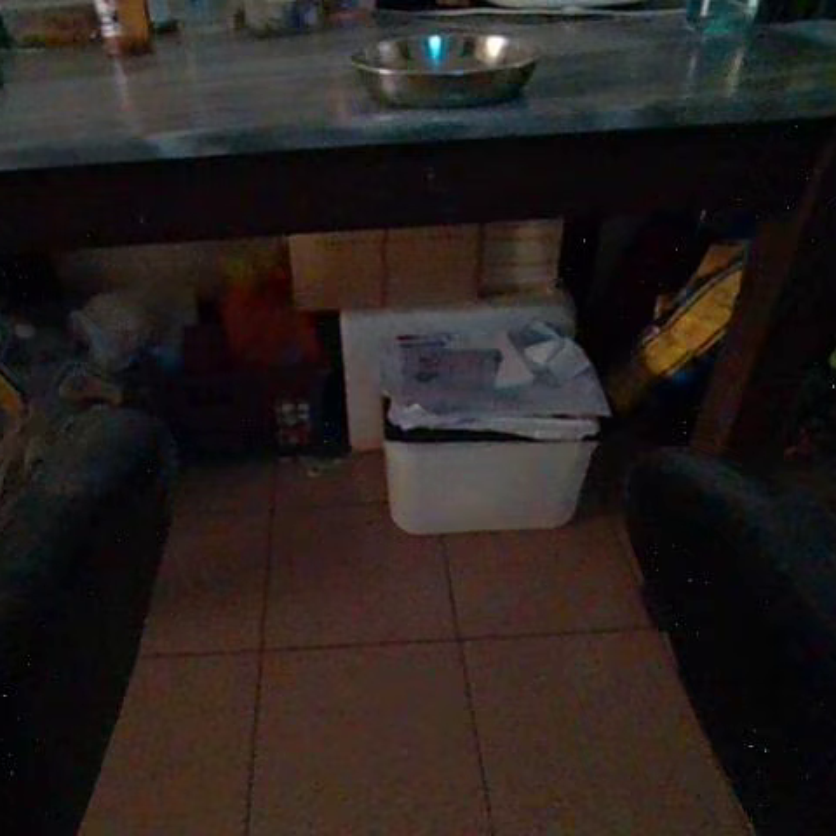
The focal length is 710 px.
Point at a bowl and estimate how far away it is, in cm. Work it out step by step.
Location: (474, 79)
Endpoints: (357, 70), (532, 70)
Span in pixels = 532 - 357 = 175 px
Physical span ~ 12.7 cm
Depth = focal length * physical span / span in pixels = 710 * 12.7 / 175 = 51.5 cm
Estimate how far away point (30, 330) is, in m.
1.075
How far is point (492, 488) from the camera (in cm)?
103.7
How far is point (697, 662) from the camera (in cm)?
8.4
